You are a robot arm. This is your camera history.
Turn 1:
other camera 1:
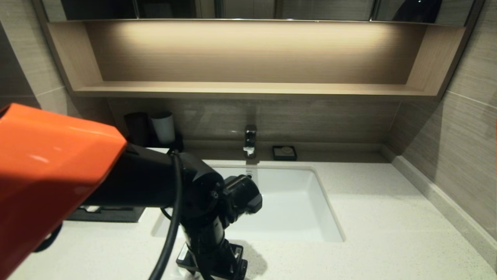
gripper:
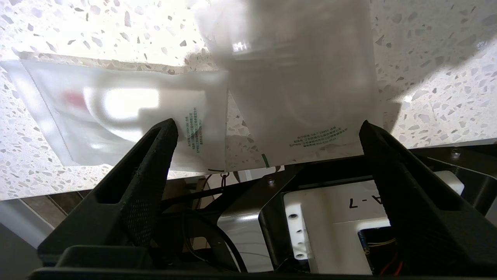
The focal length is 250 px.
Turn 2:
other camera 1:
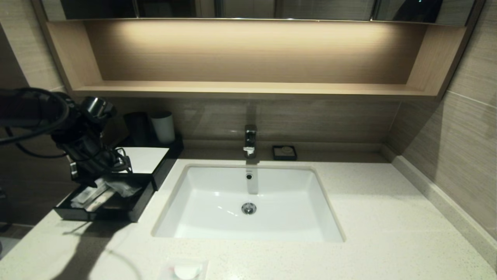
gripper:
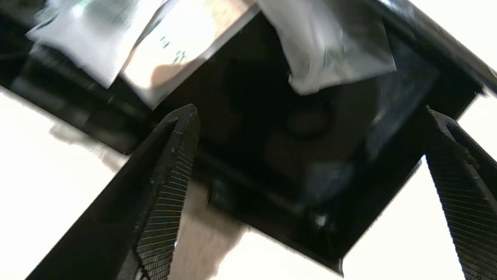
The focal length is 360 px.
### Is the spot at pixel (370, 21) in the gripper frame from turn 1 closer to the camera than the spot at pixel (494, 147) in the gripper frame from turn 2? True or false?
true

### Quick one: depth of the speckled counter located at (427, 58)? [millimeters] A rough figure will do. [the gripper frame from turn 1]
116 millimetres

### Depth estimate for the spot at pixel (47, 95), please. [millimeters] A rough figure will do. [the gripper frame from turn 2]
187 millimetres

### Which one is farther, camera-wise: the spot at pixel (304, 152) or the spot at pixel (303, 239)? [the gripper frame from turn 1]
the spot at pixel (303, 239)

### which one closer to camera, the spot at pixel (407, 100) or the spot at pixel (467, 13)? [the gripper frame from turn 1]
the spot at pixel (467, 13)

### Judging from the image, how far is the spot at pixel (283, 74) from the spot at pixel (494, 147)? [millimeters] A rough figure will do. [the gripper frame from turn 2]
231 millimetres

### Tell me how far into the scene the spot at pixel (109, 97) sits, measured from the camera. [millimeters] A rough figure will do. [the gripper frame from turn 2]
206 millimetres

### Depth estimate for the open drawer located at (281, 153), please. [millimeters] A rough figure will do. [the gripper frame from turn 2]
224 millimetres

